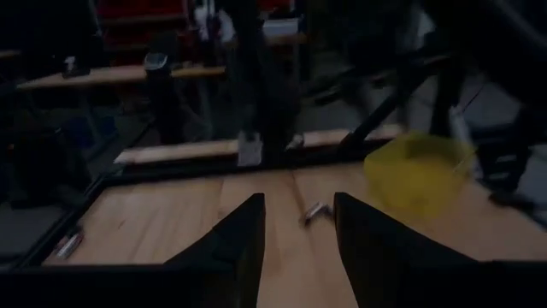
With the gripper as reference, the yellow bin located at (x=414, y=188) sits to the right.
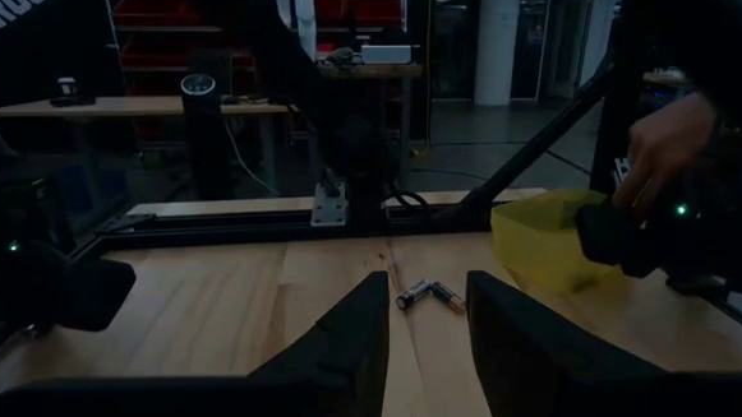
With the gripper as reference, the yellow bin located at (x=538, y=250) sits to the right.
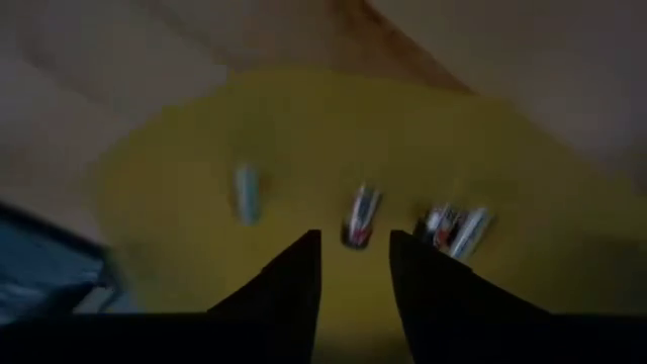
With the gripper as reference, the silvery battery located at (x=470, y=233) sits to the right.
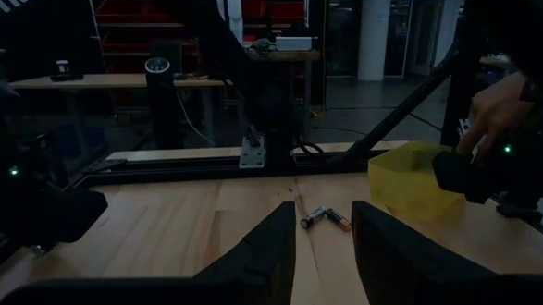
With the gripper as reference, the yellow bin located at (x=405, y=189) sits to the right.
